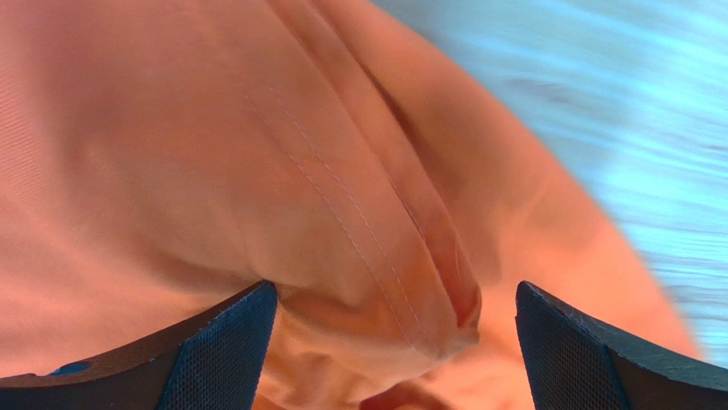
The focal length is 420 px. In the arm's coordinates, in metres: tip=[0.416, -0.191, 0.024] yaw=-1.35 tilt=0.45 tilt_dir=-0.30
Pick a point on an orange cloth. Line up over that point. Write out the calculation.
Orange cloth: at (235, 142)
Going straight down, the gripper lands at: (391, 280)
Gap right in the picture ≈ -0.047 m
Gap up in the picture ≈ 0.052 m
Picture right, in the arm's axes = (cos(yaw), sin(yaw)) = (cos(-1.35), sin(-1.35)) = (0.219, -0.976)
Picture up, in the arm's axes = (-sin(yaw), cos(yaw)) = (0.976, 0.219)
Move = gap right * picture right + gap up * picture up = -0.047 * (0.219, -0.976) + 0.052 * (0.976, 0.219) = (0.040, 0.057) m
Goal = tip + move = (0.416, -0.191) + (0.040, 0.057) = (0.456, -0.134) m
Length of the move = sqrt(0.040^2 + 0.057^2) = 0.070 m
Lined up already (within 0.02 m)? 0.070 >= 0.02, so no
